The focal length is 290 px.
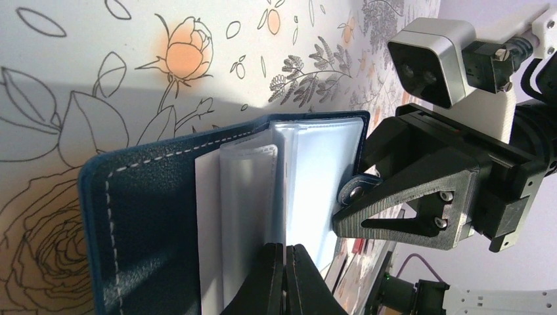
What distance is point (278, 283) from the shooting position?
69 mm

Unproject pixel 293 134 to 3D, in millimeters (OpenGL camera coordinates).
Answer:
(6, 9, -117)

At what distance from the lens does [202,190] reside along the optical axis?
86 mm

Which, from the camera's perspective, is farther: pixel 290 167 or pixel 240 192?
pixel 290 167

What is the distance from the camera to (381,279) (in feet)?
1.87

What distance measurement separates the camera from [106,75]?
0.06 m

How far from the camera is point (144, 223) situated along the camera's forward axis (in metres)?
0.07

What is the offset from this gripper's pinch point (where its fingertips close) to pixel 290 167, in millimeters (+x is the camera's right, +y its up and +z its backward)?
(3, 30, -22)

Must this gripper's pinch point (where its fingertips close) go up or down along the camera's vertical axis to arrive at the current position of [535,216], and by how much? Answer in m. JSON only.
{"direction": "down", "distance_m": 0.109}

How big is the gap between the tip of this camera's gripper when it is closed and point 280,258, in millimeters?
14

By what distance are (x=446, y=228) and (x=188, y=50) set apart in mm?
170

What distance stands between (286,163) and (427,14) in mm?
504

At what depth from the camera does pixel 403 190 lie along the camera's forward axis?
15.5 centimetres

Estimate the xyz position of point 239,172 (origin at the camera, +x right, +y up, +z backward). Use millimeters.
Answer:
(-13, -5, -90)

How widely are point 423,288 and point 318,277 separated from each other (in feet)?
1.92

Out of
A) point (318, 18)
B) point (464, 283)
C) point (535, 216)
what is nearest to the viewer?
point (318, 18)

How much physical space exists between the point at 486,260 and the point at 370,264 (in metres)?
0.50

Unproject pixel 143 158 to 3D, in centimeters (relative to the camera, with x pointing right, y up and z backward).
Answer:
(-3.3, 0.0, -6.9)

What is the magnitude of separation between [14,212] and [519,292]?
573 millimetres

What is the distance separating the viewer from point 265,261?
0.253 ft

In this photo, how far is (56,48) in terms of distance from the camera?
5.5cm

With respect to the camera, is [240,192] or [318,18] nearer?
[240,192]

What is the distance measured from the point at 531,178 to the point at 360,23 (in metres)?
0.14

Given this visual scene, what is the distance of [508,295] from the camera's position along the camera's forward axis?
0.42m

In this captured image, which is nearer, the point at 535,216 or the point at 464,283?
the point at 535,216

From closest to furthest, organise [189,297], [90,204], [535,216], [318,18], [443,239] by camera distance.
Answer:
[90,204] < [189,297] < [318,18] < [443,239] < [535,216]

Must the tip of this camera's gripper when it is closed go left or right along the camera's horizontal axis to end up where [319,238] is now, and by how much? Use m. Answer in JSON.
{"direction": "right", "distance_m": 0.020}
